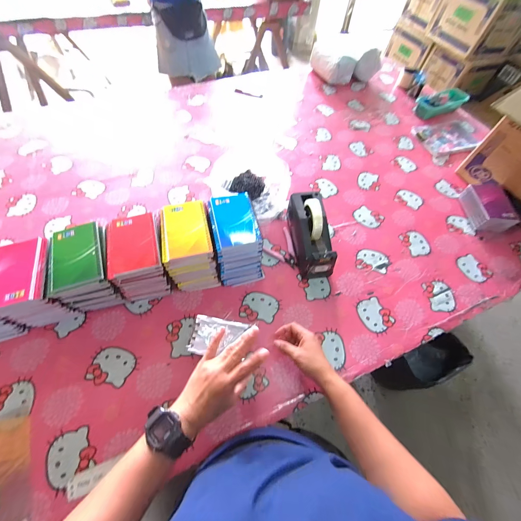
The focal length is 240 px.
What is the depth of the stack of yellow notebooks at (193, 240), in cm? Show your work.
Edge pixels: (177, 204), (195, 290)
Real span ~ 19.7 cm
Span in pixels = sqrt((195 - 177)**2 + (290 - 204)**2) = 88 px
Depth = focal length * real span / span in pixels = 240 * 19.7 / 88 = 53.7 cm
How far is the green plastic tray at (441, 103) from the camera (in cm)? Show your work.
Edge pixels: (413, 111), (469, 96)
Real span ~ 23.7 cm
Span in pixels = sqrt((469 - 413)**2 + (111 - 96)**2) = 58 px
Depth = focal length * real span / span in pixels = 240 * 23.7 / 58 = 98.1 cm
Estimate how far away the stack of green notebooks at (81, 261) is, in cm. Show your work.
Edge pixels: (86, 223), (86, 311)
Real span ~ 18.5 cm
Span in pixels = 311 - 223 = 88 px
Depth = focal length * real span / span in pixels = 240 * 18.5 / 88 = 50.5 cm
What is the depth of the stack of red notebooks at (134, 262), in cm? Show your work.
Edge pixels: (124, 218), (143, 299)
Real span ~ 18.4 cm
Span in pixels = sqrt((143 - 124)**2 + (299 - 218)**2) = 83 px
Depth = focal length * real span / span in pixels = 240 * 18.4 / 83 = 53.2 cm
